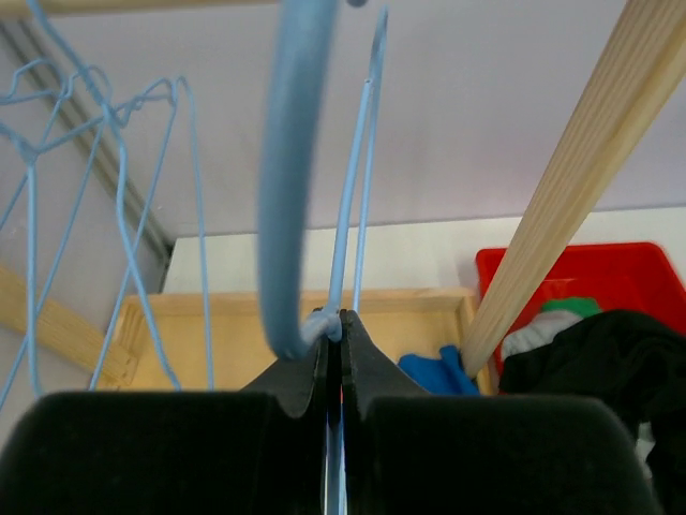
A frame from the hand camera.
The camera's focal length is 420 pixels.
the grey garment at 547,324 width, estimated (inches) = 1.4
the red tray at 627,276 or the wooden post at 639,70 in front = wooden post
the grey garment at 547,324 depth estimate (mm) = 553
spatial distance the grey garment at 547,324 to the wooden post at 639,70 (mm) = 416
